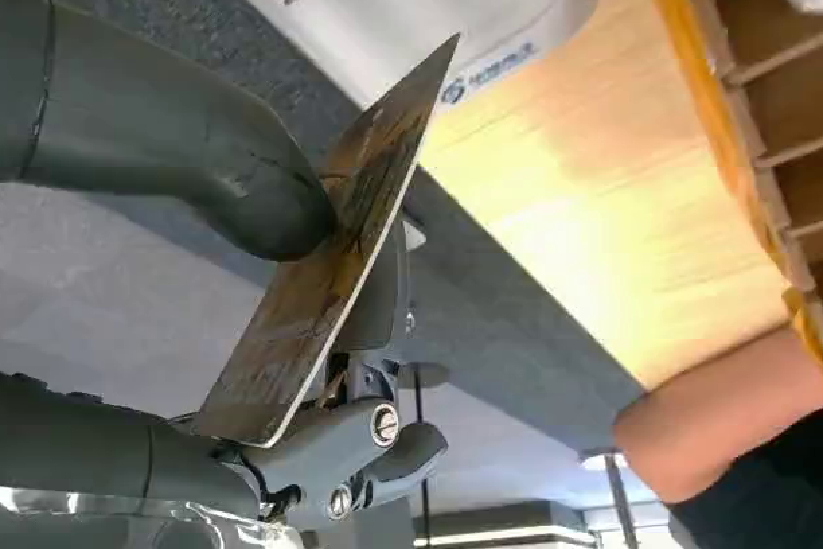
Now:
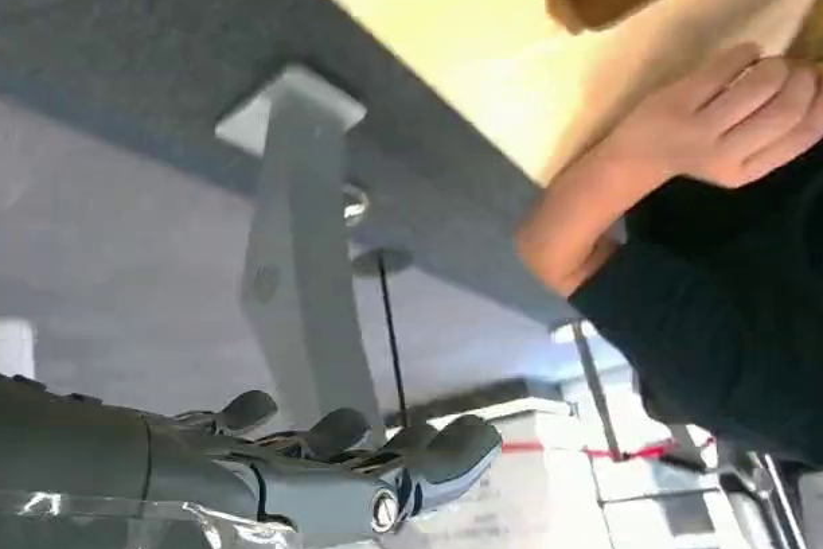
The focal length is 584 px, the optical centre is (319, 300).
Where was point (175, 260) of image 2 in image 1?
[212, 353]
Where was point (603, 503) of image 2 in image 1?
out of view
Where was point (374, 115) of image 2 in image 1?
[433, 240]
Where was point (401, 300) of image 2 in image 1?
[433, 412]
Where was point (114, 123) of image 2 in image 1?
[179, 225]
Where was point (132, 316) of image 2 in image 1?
[159, 400]
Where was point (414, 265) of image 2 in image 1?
[450, 382]
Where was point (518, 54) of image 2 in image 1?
[669, 298]
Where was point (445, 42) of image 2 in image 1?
[598, 285]
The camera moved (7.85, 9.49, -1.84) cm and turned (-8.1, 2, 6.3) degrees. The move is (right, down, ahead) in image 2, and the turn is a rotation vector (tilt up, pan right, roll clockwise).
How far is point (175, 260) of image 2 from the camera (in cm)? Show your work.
Match in image 1: (212, 353)
Lens distortion: small
Corrected for the turn = (212, 353) rotated by (8.1, -2, -6.3) degrees = (193, 283)
Parallax in y = 283 - 260 = 23 px
Pixels from centre = 283 - 300 = -17 px
Depth = (focal length * move down - pixels from centre * move ahead) / parallax = (584 * 9.49 - (-17) * (-1.84)) / 23 = (5542.16 - 31.28) / 23 = 5510.88 / 23 = 239.6 cm
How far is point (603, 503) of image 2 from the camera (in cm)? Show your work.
Match in image 1: out of view, so can't triangulate
Depth ~ 558.4 cm
